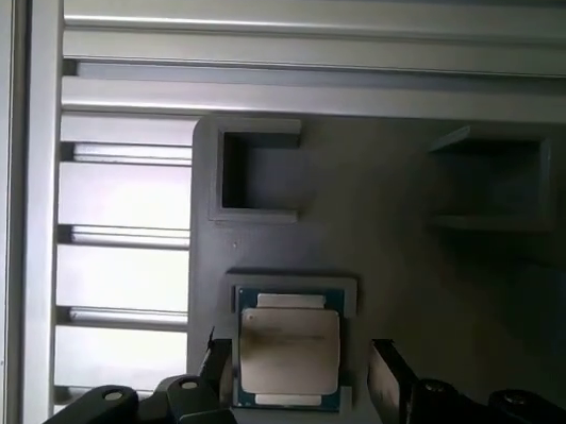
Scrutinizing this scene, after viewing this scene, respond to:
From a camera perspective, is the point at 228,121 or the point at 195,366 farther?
the point at 195,366

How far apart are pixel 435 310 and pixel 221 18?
0.168 meters

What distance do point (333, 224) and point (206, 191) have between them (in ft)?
0.195

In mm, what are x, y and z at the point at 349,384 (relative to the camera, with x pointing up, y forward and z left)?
(-77, 187, -30)

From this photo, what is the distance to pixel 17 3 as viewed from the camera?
7.75 inches

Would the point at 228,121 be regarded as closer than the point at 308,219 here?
Yes

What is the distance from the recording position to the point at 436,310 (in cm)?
19.4

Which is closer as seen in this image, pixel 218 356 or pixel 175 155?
pixel 218 356

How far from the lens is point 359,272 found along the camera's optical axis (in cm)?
19.3

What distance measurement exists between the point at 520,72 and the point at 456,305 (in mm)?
112

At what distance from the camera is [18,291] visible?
20.0 centimetres

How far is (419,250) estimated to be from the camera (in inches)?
7.61

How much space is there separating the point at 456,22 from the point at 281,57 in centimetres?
8.3

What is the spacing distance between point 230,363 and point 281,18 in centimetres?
15.4

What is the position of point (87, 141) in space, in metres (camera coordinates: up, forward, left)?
(0.033, 0.198, 0.093)

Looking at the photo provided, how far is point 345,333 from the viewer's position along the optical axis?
7.61 inches

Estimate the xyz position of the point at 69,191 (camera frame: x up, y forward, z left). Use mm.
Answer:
(10, 198, 102)

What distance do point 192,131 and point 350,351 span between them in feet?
0.416

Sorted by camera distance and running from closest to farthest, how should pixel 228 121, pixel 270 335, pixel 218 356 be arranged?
pixel 218 356
pixel 228 121
pixel 270 335

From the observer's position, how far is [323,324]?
179mm

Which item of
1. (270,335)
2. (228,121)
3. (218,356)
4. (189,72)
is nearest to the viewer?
(218,356)

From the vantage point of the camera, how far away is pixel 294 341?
0.178 meters

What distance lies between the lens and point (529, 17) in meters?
0.199
